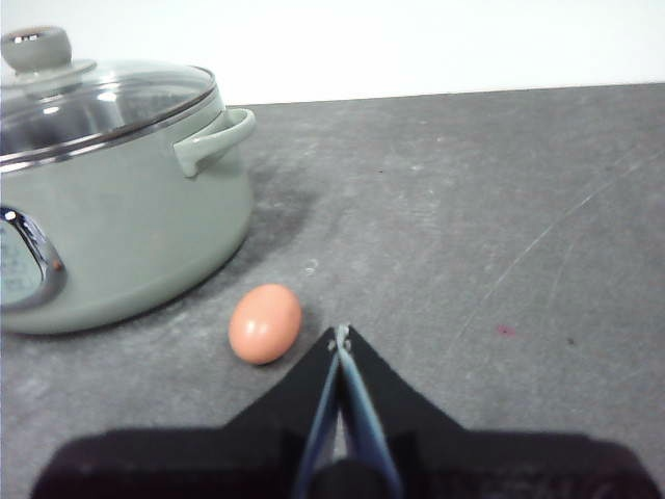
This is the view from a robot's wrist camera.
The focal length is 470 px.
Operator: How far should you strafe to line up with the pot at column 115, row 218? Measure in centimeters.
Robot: My estimate is 14.2 centimeters to the left.
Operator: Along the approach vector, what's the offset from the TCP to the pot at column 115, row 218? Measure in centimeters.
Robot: 17.0 centimeters forward.
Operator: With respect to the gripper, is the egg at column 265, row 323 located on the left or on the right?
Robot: Left, judging by the image.
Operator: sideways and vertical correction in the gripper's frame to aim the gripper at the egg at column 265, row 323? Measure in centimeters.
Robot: Shift 4.5 centimeters to the left and 7.3 centimeters down.
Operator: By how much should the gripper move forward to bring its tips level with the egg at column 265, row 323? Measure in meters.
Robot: 0.133 meters from the fingertips.
